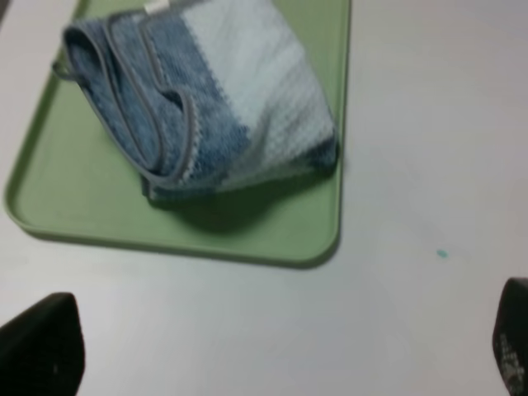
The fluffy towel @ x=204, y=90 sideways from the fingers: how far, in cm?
Left: 5.1 cm.
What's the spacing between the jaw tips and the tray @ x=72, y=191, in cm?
33.3 cm.
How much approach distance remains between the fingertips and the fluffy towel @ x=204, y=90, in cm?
28.9 cm.
